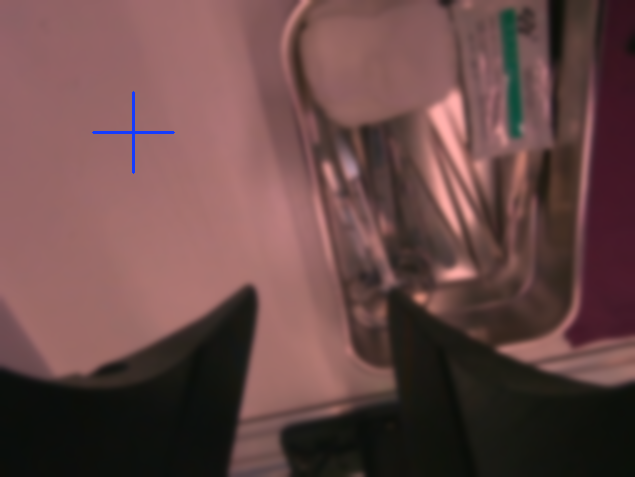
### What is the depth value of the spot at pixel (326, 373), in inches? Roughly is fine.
13 inches or so.

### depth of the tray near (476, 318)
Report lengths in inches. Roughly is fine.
About 12 inches from the camera.

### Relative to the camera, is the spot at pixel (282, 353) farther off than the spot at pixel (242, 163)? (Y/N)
Y.

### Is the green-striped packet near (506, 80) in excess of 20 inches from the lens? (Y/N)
N.

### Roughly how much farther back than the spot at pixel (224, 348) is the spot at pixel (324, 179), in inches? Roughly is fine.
Close to 6 inches.

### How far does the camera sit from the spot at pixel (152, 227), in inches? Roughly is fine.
That's 10 inches.

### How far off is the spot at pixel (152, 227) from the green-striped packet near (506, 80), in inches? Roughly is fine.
Roughly 10 inches in a straight line.

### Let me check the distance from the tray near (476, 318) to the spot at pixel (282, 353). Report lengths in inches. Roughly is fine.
Around 6 inches.

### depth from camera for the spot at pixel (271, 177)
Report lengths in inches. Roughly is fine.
Depth: 10 inches.

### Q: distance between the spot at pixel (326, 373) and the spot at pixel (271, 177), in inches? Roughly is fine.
Approximately 7 inches.

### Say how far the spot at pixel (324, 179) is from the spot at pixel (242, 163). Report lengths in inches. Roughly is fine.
Close to 2 inches.

